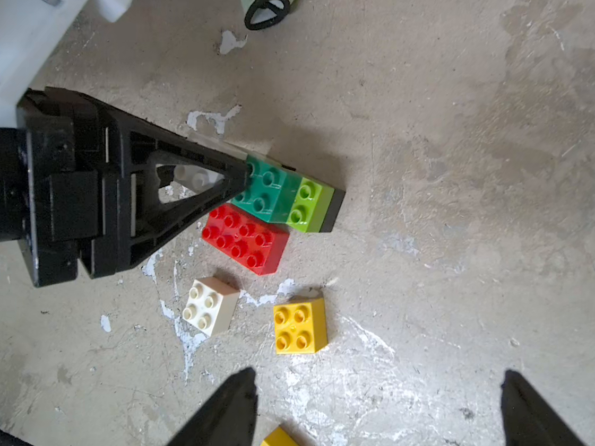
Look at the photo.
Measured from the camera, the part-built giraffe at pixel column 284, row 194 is twenty-five centimetres away.
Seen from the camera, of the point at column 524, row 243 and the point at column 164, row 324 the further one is the point at column 164, row 324.
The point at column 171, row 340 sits thirty-five centimetres from the camera.
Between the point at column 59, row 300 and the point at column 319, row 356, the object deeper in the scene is the point at column 59, row 300.
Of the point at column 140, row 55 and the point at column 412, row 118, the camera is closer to the point at column 412, row 118.
